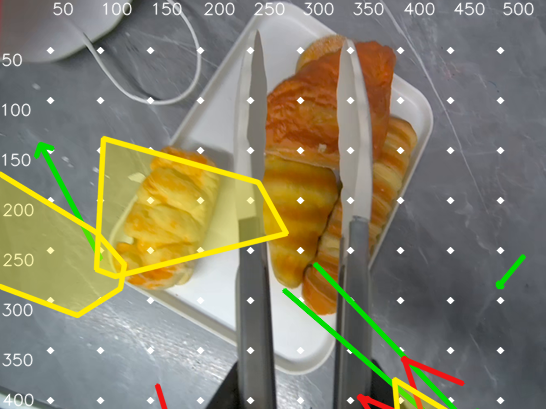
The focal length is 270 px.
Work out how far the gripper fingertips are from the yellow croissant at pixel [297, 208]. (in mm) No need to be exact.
148 millimeters
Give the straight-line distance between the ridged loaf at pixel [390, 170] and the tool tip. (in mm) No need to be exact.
211 millimeters
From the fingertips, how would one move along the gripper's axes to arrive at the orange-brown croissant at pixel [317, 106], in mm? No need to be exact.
Right: 14 millimeters; up: 63 millimeters; forward: 167 millimeters
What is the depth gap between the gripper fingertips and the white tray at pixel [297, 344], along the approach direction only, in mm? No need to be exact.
122 millimeters
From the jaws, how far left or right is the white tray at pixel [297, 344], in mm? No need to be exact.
Left: 4 millimeters
